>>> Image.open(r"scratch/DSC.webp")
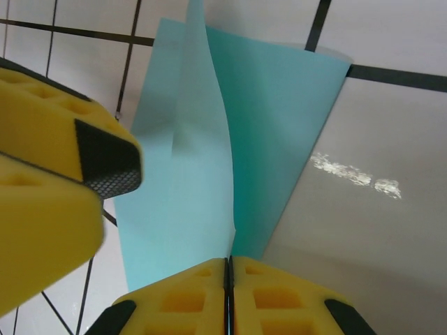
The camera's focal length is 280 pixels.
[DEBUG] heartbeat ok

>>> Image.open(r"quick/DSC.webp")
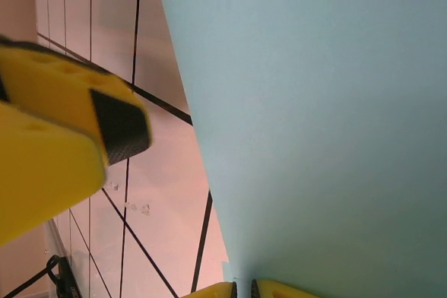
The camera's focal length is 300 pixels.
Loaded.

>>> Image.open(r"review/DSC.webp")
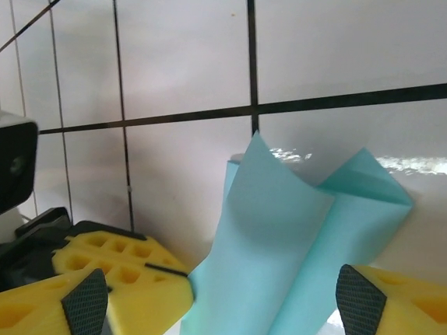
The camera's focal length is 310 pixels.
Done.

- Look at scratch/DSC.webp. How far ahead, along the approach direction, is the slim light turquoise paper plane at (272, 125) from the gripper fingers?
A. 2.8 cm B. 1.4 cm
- A
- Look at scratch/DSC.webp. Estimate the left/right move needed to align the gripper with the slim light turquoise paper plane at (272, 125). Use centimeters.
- Right 1.6 cm
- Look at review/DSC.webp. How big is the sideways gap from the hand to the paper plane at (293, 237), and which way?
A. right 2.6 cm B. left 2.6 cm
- A
